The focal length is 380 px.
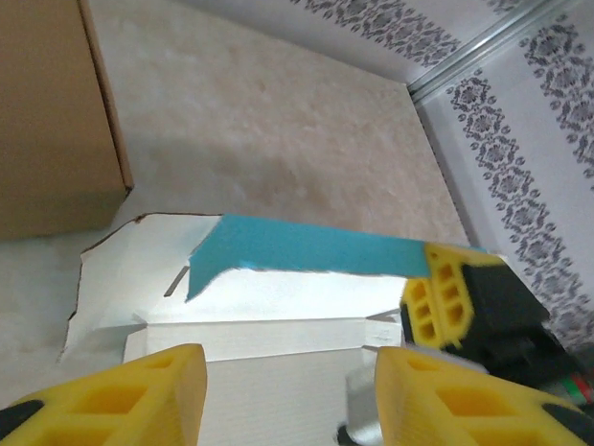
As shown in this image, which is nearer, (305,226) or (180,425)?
(180,425)

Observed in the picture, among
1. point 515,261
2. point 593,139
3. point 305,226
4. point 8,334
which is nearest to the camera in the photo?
point 305,226

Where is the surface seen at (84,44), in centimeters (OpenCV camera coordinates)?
(-13.7, -11.5, 23.8)

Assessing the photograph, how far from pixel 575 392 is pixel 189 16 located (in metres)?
0.429

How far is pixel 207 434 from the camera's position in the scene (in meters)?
0.250

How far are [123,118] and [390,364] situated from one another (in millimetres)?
289

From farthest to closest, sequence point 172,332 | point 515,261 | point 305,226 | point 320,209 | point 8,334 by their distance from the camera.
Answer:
point 515,261
point 320,209
point 172,332
point 8,334
point 305,226

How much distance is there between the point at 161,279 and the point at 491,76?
2.267 feet

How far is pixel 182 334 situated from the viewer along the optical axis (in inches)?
10.25

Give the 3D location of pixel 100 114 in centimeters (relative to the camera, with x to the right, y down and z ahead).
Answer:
(-12.1, -6.6, 22.7)

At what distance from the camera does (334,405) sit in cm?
32.8

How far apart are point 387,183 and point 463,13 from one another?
1.006ft

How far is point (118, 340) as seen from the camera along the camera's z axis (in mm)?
235

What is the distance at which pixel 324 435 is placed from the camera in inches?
12.18

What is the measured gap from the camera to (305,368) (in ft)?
1.057

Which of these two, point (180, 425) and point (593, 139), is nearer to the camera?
point (180, 425)

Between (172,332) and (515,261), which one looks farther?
(515,261)

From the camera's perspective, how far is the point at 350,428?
0.138 m

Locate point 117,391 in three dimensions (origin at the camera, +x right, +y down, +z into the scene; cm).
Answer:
(-3.4, 3.2, 7.1)

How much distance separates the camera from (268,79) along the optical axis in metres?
0.437

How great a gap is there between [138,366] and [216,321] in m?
0.209

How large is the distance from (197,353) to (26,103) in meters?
0.195

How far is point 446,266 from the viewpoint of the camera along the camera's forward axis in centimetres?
20.3
